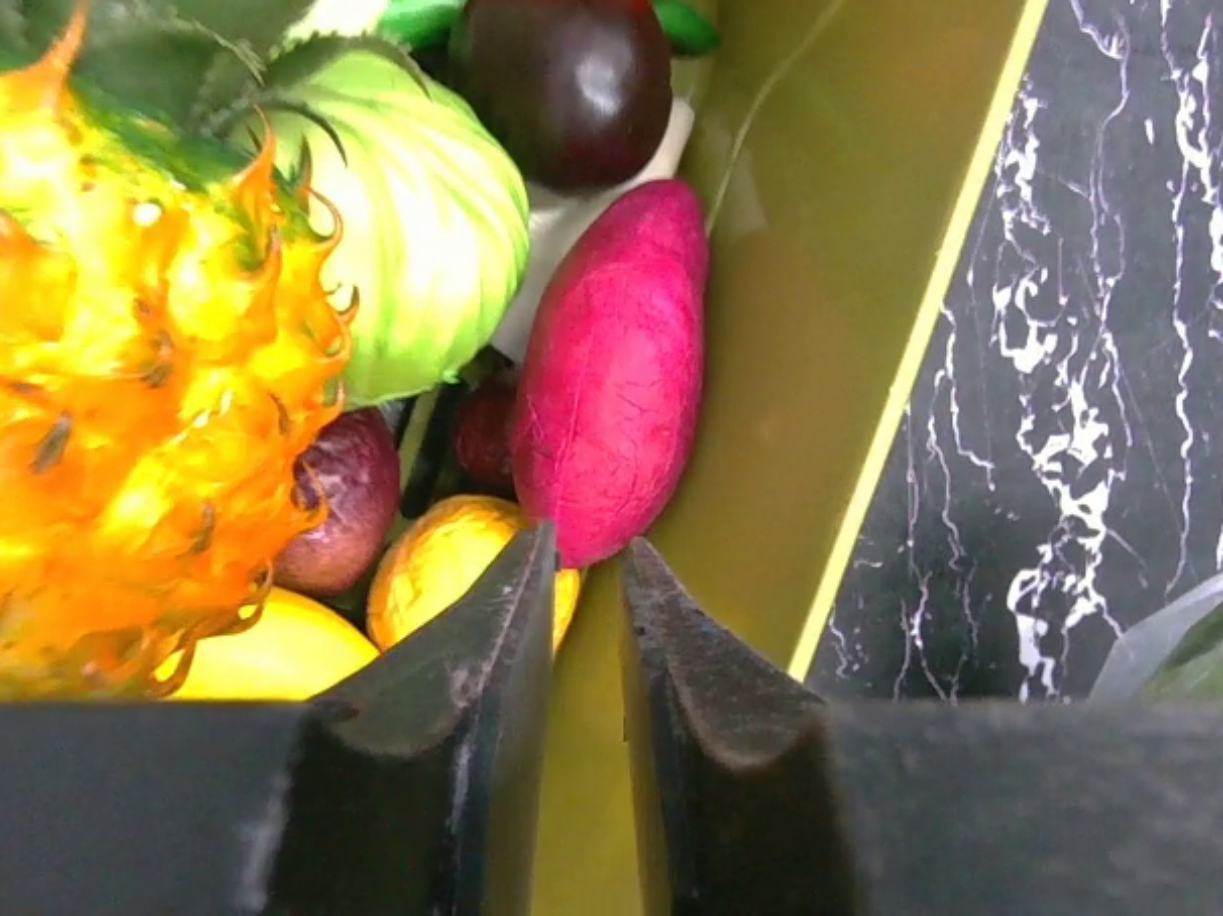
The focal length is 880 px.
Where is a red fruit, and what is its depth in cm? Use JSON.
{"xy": [350, 461], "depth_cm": 23.4}
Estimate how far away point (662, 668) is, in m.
0.09
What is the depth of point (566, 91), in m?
0.23
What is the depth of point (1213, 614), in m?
0.30
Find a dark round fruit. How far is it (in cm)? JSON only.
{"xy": [558, 47], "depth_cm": 22.5}
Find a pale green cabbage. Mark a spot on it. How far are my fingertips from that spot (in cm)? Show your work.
Where the fingertips would meet: pixel (582, 550), depth ~ 14.9 cm
Pale green cabbage: pixel (428, 190), depth ~ 19.4 cm
Forward = object depth - fingertip depth = 19.4 - 14.9 = 4.5 cm
Right of the fingertips ~ -3.5 cm
Down from the fingertips ~ -7.4 cm
Distance = sqrt(forward**2 + right**2 + down**2) = sqrt(4.5**2 + (-3.5)**2 + (-7.4)**2) = 9.3 cm
